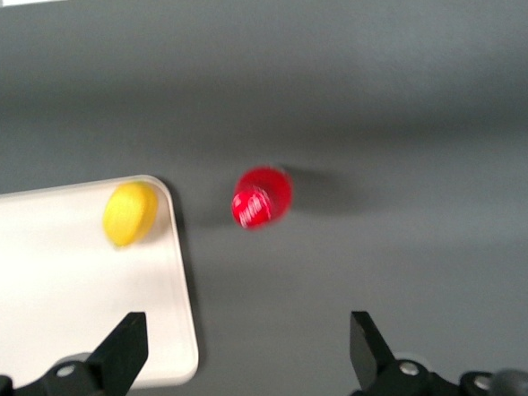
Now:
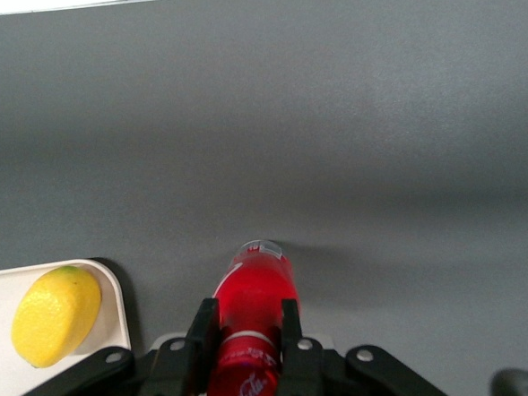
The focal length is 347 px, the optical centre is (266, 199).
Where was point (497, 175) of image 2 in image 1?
[449, 118]
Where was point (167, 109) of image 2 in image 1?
[204, 68]
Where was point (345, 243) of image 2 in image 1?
[333, 167]
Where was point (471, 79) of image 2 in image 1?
[434, 43]
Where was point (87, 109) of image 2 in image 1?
[146, 68]
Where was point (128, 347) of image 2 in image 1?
[177, 239]
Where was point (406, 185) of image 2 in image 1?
[380, 125]
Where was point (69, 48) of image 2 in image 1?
[132, 22]
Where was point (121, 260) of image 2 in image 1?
[171, 178]
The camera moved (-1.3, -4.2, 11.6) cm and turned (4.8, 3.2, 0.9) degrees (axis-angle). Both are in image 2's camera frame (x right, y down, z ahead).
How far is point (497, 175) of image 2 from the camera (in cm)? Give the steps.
Match in image 1: (449, 118)
Lens distortion: small
Without the rotation = (449, 118) rotated by (-4.8, -3.2, -0.9) degrees = (421, 147)
Parallax in x = 421 − 497 = -76 px
Pixels from centre = 421 − 266 = 155 px
Depth = (focal length × move right − pixels from centre × move ahead) / parallax = (347 × (-1.3) − 155 × 11.6) / (-76) = (-451.1 − 1798) / (-76) = -2249.1 / (-76) = 29.6 cm
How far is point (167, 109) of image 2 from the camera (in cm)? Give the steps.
Match in image 1: (204, 68)
Lens distortion: small
Without the rotation = (204, 68) rotated by (-4.8, -3.2, -0.9) degrees = (184, 100)
Parallax in x = 184 − 167 = 17 px
Pixels from centre = 184 − 266 = -82 px
Depth = (focal length × move right − pixels from centre × move ahead) / parallax = (347 × (-1.3) − (-82) × 11.6) / 17 = (-451.1 − (-951.2)) / 17 = 500.1 / 17 = 29.4 cm
